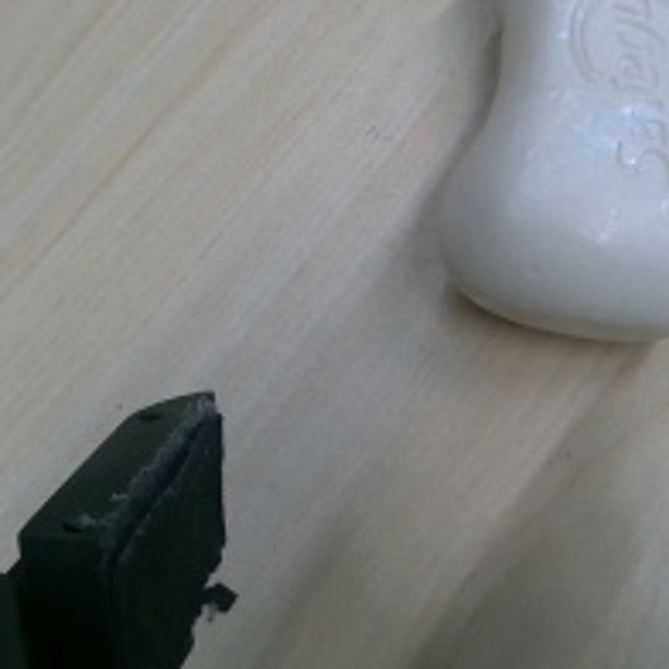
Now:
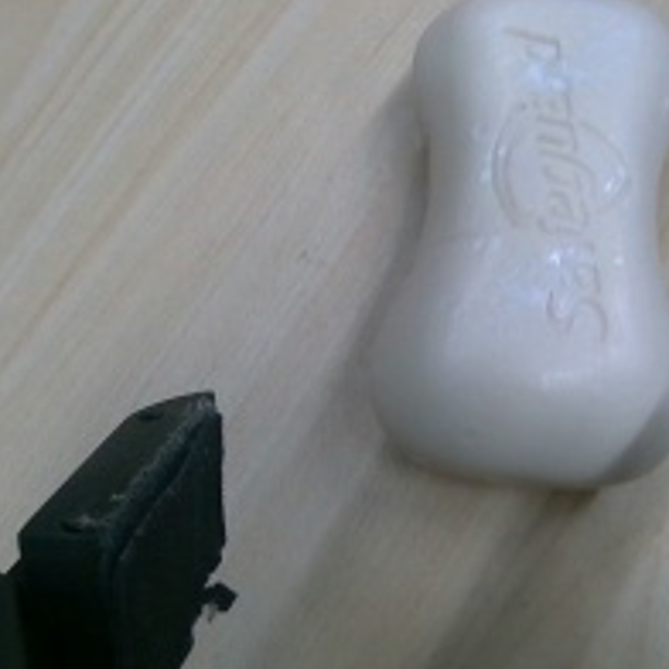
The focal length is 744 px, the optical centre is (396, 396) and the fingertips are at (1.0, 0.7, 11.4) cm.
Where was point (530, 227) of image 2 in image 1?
[603, 83]
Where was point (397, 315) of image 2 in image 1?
[469, 164]
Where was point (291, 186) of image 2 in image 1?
[363, 68]
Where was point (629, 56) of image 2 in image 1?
out of view
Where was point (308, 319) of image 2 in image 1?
[374, 188]
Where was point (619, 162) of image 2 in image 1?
out of view
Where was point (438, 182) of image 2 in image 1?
[513, 48]
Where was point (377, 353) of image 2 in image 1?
[445, 204]
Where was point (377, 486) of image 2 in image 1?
[433, 340]
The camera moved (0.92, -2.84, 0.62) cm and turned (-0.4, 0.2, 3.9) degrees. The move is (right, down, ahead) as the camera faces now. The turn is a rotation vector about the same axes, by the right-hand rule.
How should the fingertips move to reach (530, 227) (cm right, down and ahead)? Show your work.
In image 1: (603, 83)
Lens distortion: small
Corrected for the turn = (603, 83) rotated by (0.4, -0.2, -3.9) degrees = (579, 64)
Shift in y = 64 - 227 = -163 px
Pixels from centre = 64 - 396 = -332 px
Depth = (focal length * move down - pixels from centre * move ahead) / shift = (744 * (-2.84) - (-332) * 0.62) / (-163) = (-2112.96 - (-205.84)) / (-163) = -1907.12 / (-163) = 11.7 cm
Right of the camera = (x - centre x) * depth / focal length = (530 - 396) * 11.7 / 744 = 2.1 cm
Down from the camera = (y - centre y) * depth / focal length = (227 - 396) * 11.7 / 744 = -2.7 cm
From the fingertips = (right, down, depth) - fingertips = (2.1, -2.7, 11.7) - (1.0, 0.7, 11.4) = (1.1, -3.4, 0.3) cm
Between the fingers? no
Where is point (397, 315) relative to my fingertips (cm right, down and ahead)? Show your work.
In image 1: (469, 164)
Lens distortion: small
Corrected for the turn = (469, 164) rotated by (0.4, -0.2, -3.9) degrees = (450, 154)
Shift in y = 154 - 315 = -161 px
Pixels from centre = 154 - 396 = -242 px
Depth = (focal length * move down - pixels from centre * move ahead) / shift = (744 * (-2.84) - (-242) * 0.62) / (-161) = (-2112.96 - (-150.04)) / (-161) = -1962.92 / (-161) = 12.2 cm
Right of the camera = (x - centre x) * depth / focal length = (397 - 396) * 12.2 / 744 = 0.0 cm
Down from the camera = (y - centre y) * depth / focal length = (315 - 396) * 12.2 / 744 = -1.3 cm
From the fingertips = (right, down, depth) - fingertips = (0.0, -1.3, 12.2) - (1.0, 0.7, 11.4) = (-1.0, -2.0, 0.8) cm
Between the fingers? maybe
